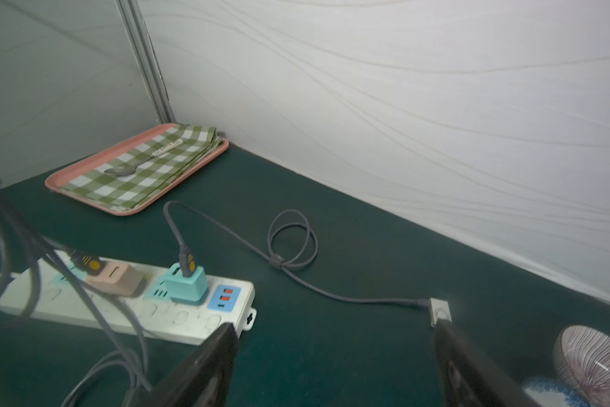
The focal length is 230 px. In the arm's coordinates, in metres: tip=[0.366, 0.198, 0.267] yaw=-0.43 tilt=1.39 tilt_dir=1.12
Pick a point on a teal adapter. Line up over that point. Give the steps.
Teal adapter: pixel (187, 289)
Spot straight below the gripper: below the image
Gap right in the image ≈ -0.165 m
Gap up in the image ≈ 0.130 m
Image right, in the arm's axes = (cos(yaw), sin(yaw)) = (cos(-0.43), sin(-0.43)) = (0.909, -0.417)
Image up, in the arm's axes = (-sin(yaw), cos(yaw)) = (0.417, 0.909)
Move = gap right · image right + gap up · image up = -0.165 · (0.909, -0.417) + 0.130 · (0.417, 0.909) = (-0.096, 0.187) m
Target = tip + move = (0.366, 0.198) + (-0.096, 0.187) = (0.270, 0.385) m
Length of the move = √((-0.096)² + 0.187²) = 0.210 m
Lined up before moving (within 0.02 m)? 0.210 ≥ 0.02, so no
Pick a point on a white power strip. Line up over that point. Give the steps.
White power strip: pixel (171, 321)
Spot straight below the gripper: below the image
Gap right in the image ≈ -0.182 m
Gap up in the image ≈ 0.107 m
Image right, in the arm's axes = (cos(yaw), sin(yaw)) = (cos(-0.43), sin(-0.43)) = (0.909, -0.417)
Image up, in the arm's axes = (-sin(yaw), cos(yaw)) = (0.417, 0.909)
Move = gap right · image right + gap up · image up = -0.182 · (0.909, -0.417) + 0.107 · (0.417, 0.909) = (-0.121, 0.173) m
Target = tip + move = (0.366, 0.198) + (-0.121, 0.173) = (0.245, 0.371) m
Length of the move = √((-0.121)² + 0.173²) = 0.211 m
Lined up before moving (within 0.02 m)? 0.211 ≥ 0.02, so no
